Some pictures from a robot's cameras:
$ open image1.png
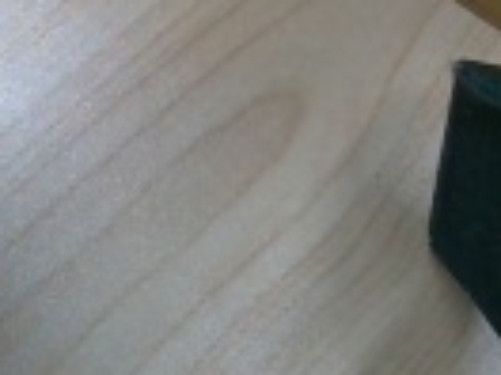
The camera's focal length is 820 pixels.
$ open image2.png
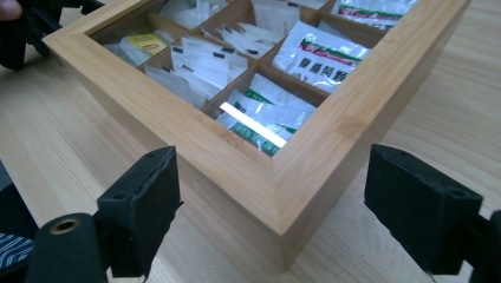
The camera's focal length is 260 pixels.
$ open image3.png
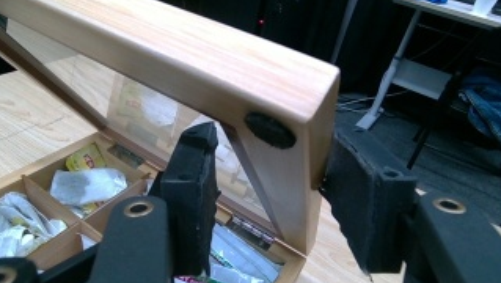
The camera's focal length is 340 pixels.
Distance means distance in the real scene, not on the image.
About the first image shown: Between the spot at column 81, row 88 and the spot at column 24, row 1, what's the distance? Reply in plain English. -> Roughly 1.6 cm.
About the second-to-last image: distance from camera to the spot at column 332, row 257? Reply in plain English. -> Roughly 16.3 cm.
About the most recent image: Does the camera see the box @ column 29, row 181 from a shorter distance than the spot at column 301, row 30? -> yep
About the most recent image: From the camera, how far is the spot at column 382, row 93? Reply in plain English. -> Roughly 186.4 cm from the viewpoint.
